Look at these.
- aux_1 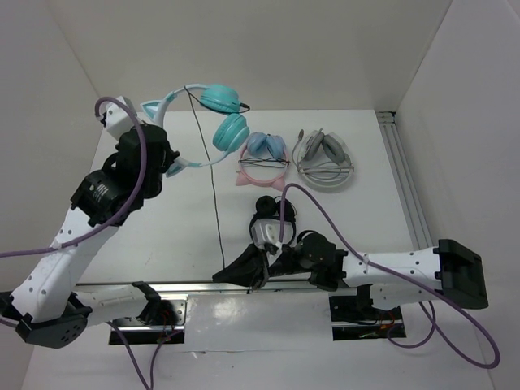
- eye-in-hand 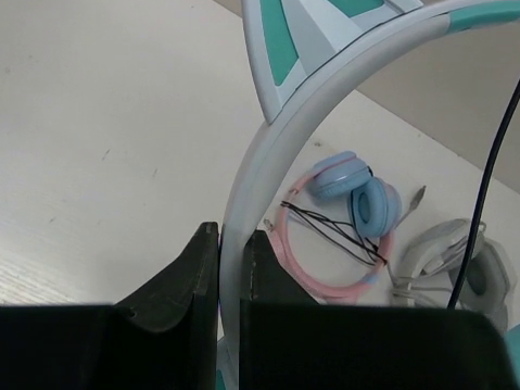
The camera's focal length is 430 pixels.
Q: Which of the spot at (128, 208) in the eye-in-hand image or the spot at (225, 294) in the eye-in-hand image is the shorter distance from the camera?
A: Closer: the spot at (225, 294) in the eye-in-hand image
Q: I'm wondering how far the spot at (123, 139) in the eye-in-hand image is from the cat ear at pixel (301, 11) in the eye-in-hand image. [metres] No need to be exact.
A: Straight line: 0.46 m.
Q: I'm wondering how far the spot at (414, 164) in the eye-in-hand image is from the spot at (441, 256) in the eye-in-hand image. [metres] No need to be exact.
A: Roughly 0.21 m in a straight line.
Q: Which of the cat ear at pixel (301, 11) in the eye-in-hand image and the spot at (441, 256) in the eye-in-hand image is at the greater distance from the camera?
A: My answer is the spot at (441, 256) in the eye-in-hand image.
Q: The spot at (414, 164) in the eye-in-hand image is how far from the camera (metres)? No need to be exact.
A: Looks like 0.75 m.
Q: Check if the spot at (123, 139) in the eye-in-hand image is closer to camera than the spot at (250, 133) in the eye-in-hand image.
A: yes
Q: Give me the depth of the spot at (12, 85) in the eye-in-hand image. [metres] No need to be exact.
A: 0.50 m from the camera.
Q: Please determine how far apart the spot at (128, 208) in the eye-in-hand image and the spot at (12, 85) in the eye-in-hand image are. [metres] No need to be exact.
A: That's roughly 0.20 m.
